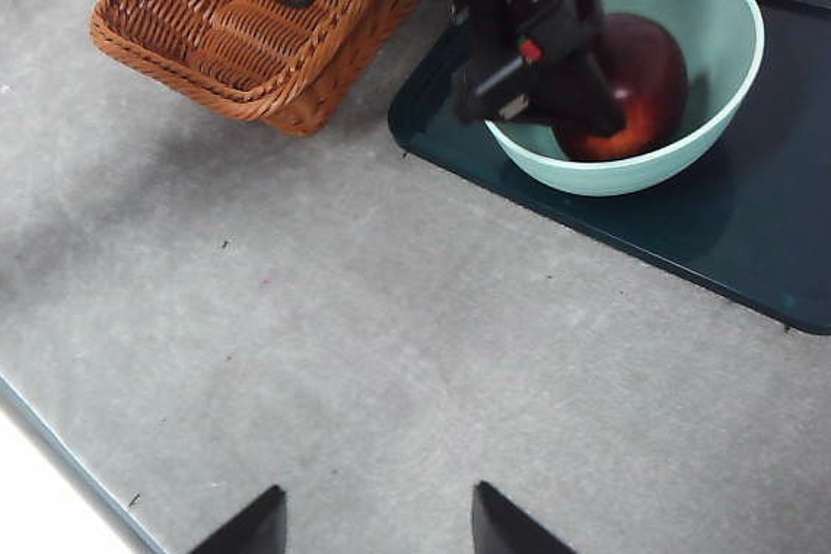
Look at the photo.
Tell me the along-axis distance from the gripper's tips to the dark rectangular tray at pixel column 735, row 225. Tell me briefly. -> Around 19.5 cm to go.
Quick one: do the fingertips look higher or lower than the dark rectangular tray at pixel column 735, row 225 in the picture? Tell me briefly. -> The fingertips are lower in the picture.
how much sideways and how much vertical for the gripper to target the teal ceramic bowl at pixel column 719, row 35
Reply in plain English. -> 15.2 cm to the right and 9.6 cm up, then it's aligned.
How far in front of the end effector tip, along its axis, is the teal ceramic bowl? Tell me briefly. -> Approximately 21.9 cm.
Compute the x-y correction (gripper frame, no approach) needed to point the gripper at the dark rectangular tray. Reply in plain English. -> 16.2 cm to the right and 1.6 cm up to line up with the dark rectangular tray.
